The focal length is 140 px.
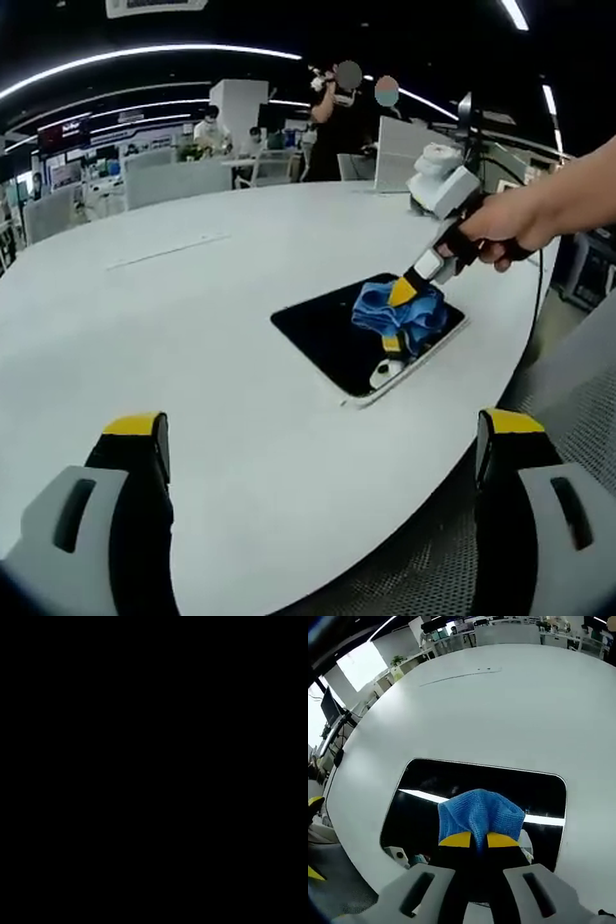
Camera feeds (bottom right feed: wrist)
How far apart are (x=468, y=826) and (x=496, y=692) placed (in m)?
0.27

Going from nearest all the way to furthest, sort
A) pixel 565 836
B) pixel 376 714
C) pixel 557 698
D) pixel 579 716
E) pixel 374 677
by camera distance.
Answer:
pixel 565 836 → pixel 579 716 → pixel 557 698 → pixel 376 714 → pixel 374 677

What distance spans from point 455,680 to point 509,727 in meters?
0.28

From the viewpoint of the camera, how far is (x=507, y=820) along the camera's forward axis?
0.10 m

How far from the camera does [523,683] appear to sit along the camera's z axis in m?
0.24

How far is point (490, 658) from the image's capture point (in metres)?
0.40

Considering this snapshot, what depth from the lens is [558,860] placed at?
0.09m

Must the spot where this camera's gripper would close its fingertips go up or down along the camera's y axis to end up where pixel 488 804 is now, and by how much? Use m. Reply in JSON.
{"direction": "up", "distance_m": 0.029}

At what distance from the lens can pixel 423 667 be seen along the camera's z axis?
0.67 meters

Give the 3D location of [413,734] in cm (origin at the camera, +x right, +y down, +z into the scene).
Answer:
(-10.2, -7.4, 26.0)

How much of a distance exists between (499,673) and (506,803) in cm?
35.4

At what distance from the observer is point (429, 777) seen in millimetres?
184

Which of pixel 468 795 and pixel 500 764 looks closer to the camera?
pixel 468 795

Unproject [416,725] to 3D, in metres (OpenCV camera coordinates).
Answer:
(-0.102, -0.098, 0.275)

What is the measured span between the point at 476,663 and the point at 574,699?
0.38 metres

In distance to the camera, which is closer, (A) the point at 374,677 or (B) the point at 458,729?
(B) the point at 458,729

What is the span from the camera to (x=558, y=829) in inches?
3.86

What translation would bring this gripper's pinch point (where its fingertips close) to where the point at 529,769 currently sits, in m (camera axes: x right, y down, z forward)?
(0.059, -0.058, 0.018)

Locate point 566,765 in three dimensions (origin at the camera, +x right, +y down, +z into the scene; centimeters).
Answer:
(12.7, -0.7, 12.9)

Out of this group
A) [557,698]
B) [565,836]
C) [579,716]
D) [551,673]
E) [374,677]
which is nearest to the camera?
[565,836]

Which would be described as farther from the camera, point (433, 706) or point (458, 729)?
point (433, 706)

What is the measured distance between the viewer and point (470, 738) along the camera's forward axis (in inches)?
7.81

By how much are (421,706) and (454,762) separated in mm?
230

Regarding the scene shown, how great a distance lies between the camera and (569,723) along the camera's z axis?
0.502 feet

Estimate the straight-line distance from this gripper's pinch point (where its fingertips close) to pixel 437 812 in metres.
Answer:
0.06

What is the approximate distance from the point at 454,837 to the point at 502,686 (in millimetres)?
305

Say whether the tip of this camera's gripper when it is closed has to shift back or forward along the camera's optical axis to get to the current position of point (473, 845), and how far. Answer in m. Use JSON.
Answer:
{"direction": "back", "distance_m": 0.038}
